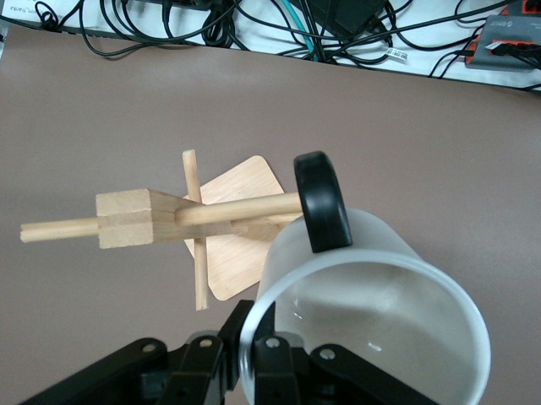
**If you measured the black handle with a tape, what would you get along its longest side?**
36 mm

**need width of the black handle**
15 mm

